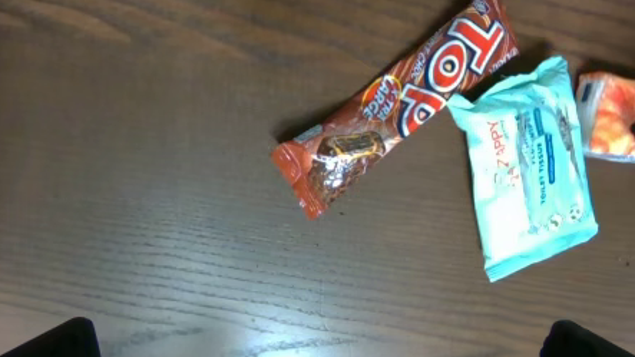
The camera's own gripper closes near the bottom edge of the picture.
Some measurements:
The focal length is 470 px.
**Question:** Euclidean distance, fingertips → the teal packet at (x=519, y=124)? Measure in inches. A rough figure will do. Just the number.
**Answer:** 9

